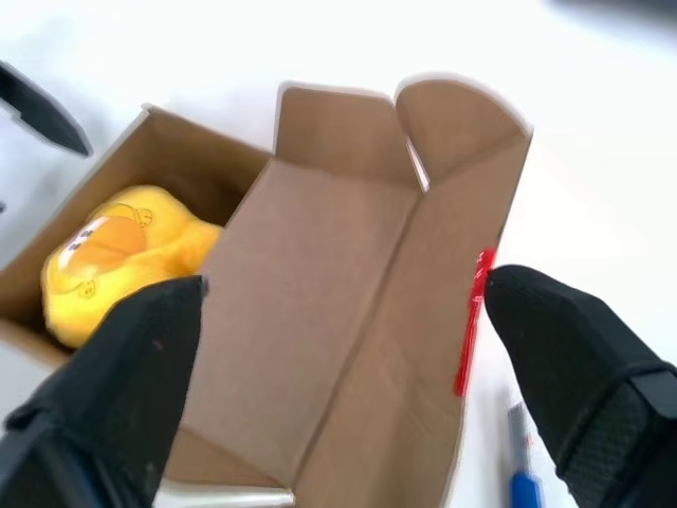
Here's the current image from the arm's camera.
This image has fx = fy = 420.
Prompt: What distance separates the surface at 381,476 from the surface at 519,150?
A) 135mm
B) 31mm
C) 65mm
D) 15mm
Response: A

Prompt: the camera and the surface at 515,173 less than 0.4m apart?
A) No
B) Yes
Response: B

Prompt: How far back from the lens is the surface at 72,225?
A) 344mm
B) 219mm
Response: B

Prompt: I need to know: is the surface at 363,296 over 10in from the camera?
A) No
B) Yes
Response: A

